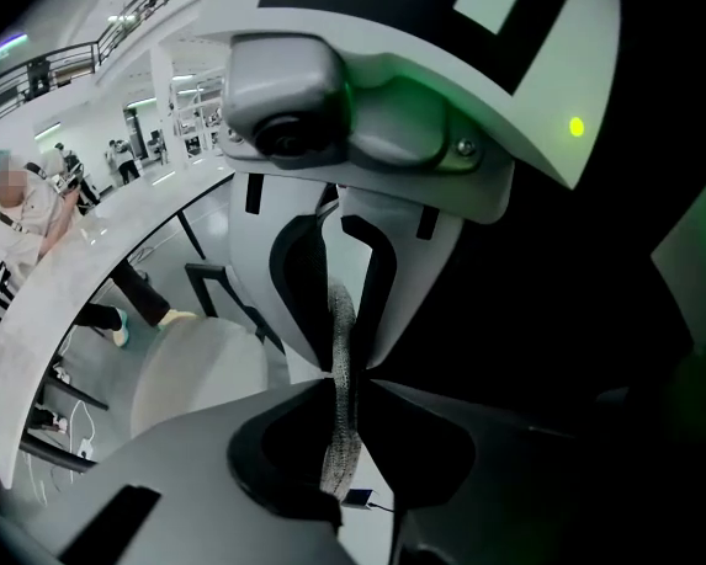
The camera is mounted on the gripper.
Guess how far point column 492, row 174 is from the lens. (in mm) 58 millimeters, roughly.
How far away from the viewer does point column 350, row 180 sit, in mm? The depth is 67 millimeters.
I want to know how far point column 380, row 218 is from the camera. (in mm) Close to 76 millimeters.
